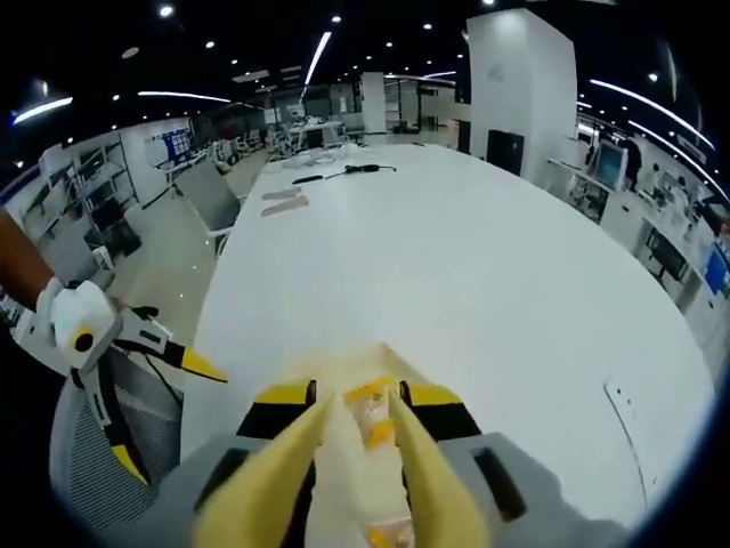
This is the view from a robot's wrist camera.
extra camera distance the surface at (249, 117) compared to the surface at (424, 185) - 4.33 meters.
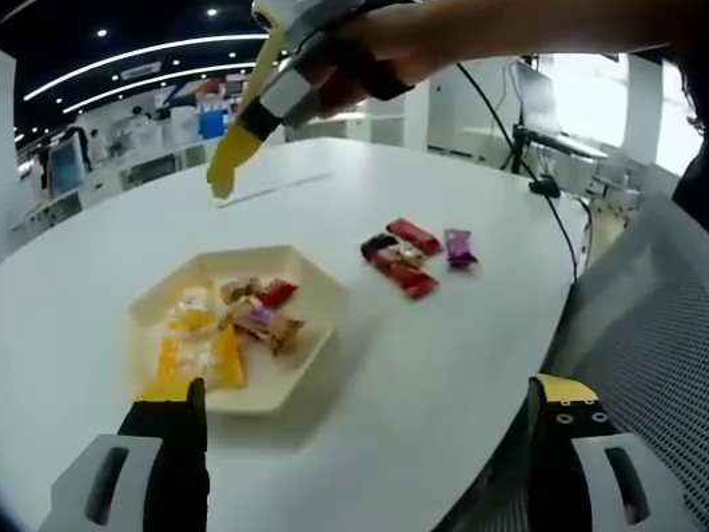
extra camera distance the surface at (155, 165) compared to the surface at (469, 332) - 2.10 meters.
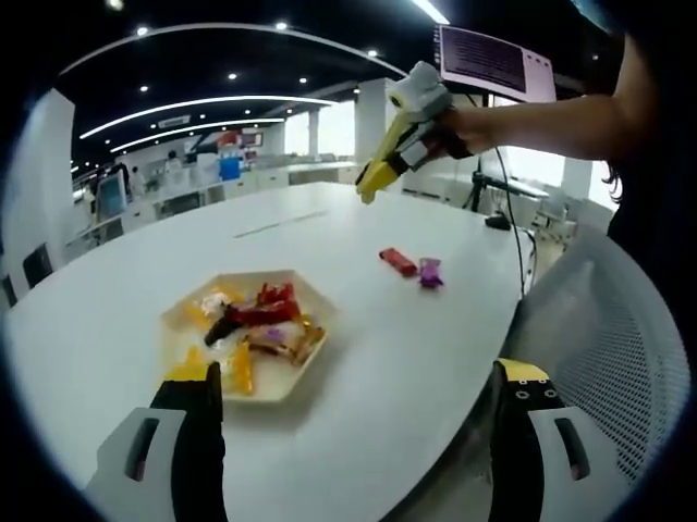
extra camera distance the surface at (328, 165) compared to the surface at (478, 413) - 3.00 meters.
